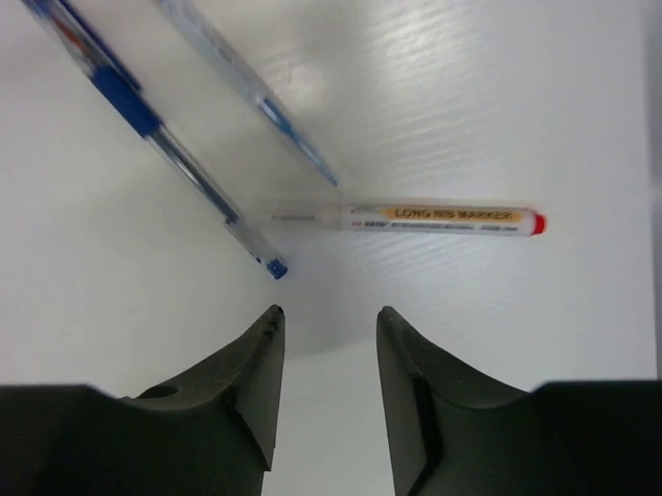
The distance between the lens and point column 480, row 389 is 7.3 cm.
The camera sees point column 606, row 95 at a depth of 16.3 cm.
Between point column 161, row 147 and point column 77, row 282, the nearer to the camera turns out to be point column 161, row 147.
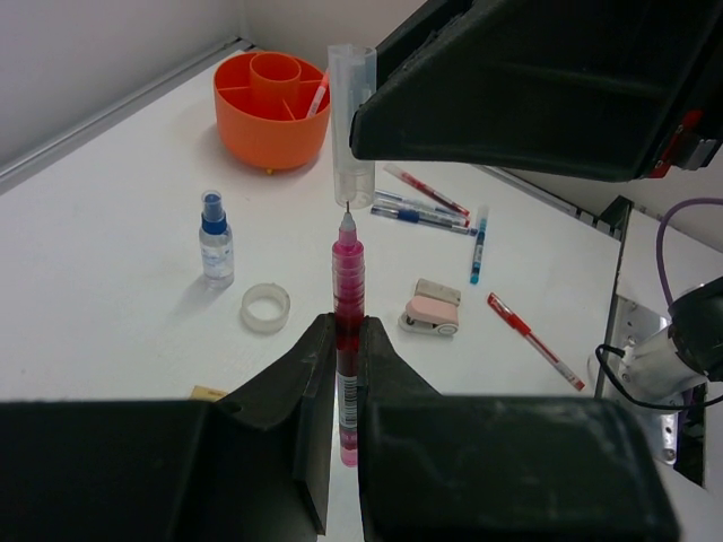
The distance between the lens and point column 113, row 324 is 43.4 cm.
The camera sees point column 526, row 223 at a depth of 64.1 cm.
Between point column 669, row 271 and point column 327, row 425, the nearer to the camera turns out to be point column 327, row 425.
